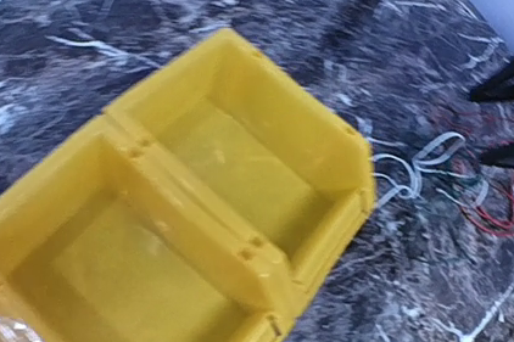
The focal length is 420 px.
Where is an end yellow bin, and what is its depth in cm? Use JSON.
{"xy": [272, 162], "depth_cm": 35.3}
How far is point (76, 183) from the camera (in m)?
0.24
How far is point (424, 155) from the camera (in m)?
0.43
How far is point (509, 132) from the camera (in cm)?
51.3
